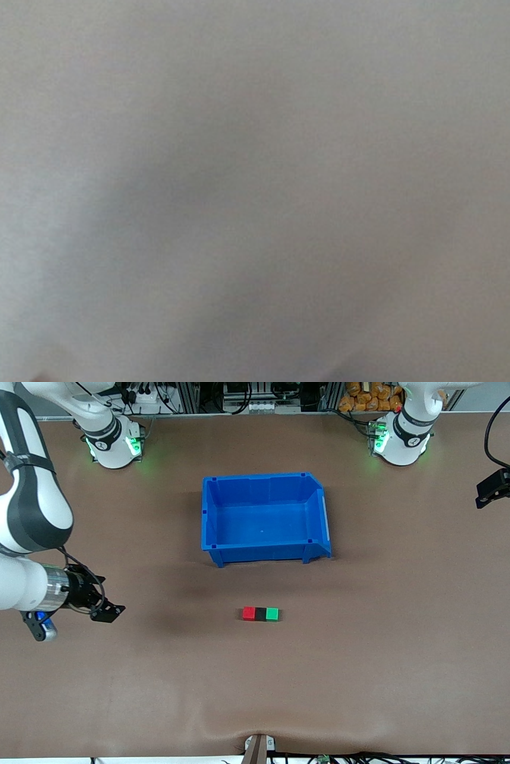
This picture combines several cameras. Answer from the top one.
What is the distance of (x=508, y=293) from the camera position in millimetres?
452

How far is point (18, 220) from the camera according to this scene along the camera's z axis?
16.59 inches

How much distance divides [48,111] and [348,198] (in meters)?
0.220

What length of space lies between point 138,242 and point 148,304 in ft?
0.187

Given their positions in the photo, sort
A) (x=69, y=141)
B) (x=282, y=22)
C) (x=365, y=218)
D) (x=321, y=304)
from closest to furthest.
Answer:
(x=282, y=22), (x=69, y=141), (x=365, y=218), (x=321, y=304)

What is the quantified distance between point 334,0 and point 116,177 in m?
0.193

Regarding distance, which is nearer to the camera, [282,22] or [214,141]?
[282,22]

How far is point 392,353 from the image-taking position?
1.551 ft

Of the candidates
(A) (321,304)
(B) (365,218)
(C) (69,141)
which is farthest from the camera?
(A) (321,304)

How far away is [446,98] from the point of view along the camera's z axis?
0.391 meters

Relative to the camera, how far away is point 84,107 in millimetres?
390

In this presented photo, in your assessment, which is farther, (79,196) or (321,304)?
(321,304)

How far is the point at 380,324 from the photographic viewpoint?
46.1 cm

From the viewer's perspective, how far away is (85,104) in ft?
1.278

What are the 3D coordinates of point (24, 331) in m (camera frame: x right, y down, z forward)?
(-0.190, 0.116, 0.460)

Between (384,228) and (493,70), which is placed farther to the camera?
(384,228)

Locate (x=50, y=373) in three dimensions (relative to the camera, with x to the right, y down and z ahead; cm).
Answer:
(-17.5, 15.7, 47.7)

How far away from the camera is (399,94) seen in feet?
1.280

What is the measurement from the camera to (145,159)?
1.330 feet

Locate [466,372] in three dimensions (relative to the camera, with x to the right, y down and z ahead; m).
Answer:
(0.183, 0.157, 0.482)

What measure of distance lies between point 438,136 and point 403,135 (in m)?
0.025

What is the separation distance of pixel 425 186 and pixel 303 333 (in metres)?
0.155

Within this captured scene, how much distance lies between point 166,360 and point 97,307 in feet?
0.245
